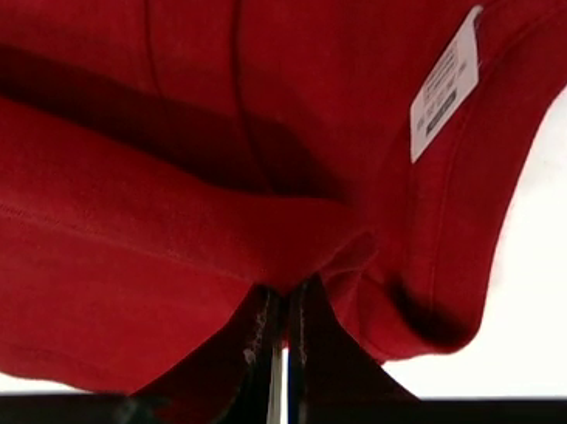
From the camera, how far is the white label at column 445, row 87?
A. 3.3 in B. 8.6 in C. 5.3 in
C.
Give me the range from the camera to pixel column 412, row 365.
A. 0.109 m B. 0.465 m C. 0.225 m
C.
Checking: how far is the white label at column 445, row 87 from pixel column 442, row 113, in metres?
0.006 m
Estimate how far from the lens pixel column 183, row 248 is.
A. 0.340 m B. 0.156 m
B.
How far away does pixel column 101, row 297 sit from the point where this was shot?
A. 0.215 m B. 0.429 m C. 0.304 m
A.
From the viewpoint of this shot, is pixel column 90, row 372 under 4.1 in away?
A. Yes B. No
B.
